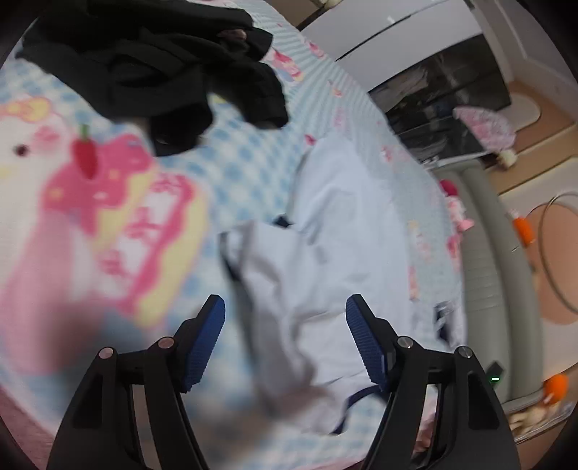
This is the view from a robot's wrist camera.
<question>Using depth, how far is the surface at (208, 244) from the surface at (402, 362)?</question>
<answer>13.5 centimetres</answer>
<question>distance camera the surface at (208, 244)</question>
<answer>14.9 centimetres</answer>
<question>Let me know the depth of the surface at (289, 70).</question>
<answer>43.3 centimetres</answer>
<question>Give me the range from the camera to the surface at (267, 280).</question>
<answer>16.1 centimetres</answer>
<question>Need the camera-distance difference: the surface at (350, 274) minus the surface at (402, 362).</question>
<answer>17.9 centimetres</answer>
